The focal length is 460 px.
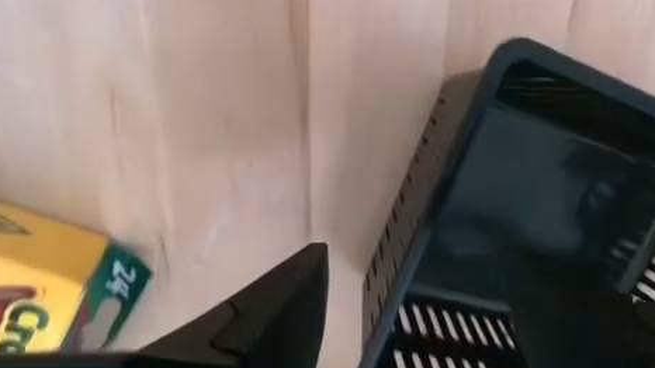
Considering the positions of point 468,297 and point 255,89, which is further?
point 468,297

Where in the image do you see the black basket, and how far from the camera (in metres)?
[517, 181], 0.168 metres

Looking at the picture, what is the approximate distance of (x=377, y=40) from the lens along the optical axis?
5.64 inches

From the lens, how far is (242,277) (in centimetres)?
16.7

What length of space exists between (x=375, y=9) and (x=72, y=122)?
96 millimetres

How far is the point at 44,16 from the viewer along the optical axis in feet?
0.425

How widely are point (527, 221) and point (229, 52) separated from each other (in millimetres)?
126

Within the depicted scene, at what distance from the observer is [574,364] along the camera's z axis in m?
0.071

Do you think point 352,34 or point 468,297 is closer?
point 352,34

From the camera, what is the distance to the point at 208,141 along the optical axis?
0.148 m

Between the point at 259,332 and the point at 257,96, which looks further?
the point at 257,96

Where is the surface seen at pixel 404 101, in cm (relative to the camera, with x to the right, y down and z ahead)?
(2.6, -2.8, 15.2)

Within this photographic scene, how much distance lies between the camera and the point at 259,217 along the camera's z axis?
16.0 cm

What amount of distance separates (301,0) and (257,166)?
2.10 inches

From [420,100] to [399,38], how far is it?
0.071ft

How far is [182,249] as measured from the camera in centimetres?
16.0

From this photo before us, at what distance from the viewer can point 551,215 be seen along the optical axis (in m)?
0.175

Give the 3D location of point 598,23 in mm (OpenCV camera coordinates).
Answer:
(95, -57, 151)
